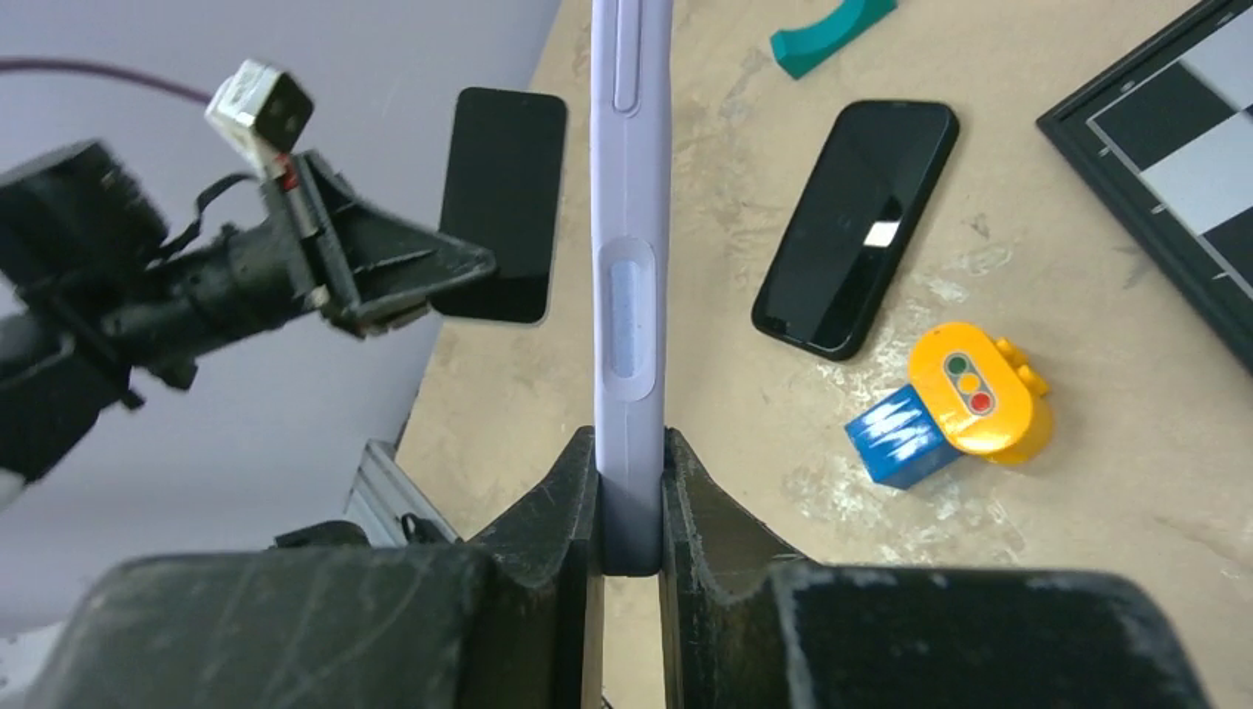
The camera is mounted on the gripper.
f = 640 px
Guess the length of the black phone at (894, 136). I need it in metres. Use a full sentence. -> Based on the photo, the length of the black phone at (894, 136) is estimated at 0.150 m.
